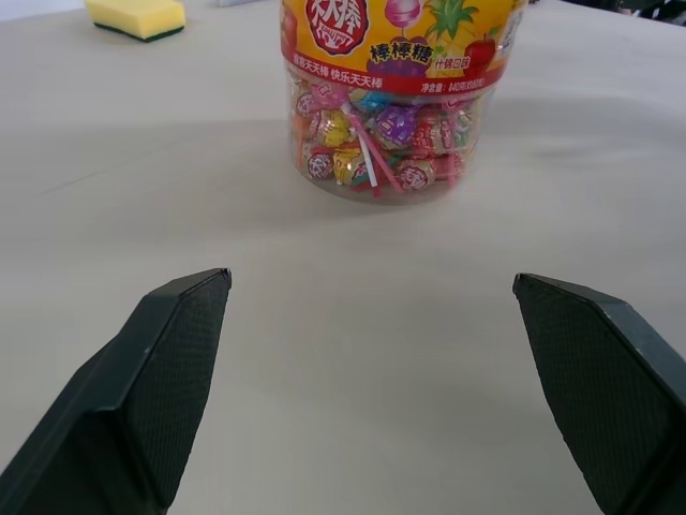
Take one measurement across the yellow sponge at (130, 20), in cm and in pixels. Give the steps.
Real span ≈ 10.0 cm
Edges: (93, 20), (184, 20)
Span in pixels = 184 - 93 = 91 px
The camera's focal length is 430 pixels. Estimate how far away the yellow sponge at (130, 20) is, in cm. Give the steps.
Depth = focal length * real span / span in pixels = 430 * 10.0 / 91 = 47.3 cm
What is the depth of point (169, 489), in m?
0.069
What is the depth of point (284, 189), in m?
0.285
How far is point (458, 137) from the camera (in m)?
0.228
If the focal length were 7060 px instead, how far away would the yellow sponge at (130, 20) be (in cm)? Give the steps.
Depth = focal length * real span / span in pixels = 7060 * 10.0 / 91 = 775.8 cm
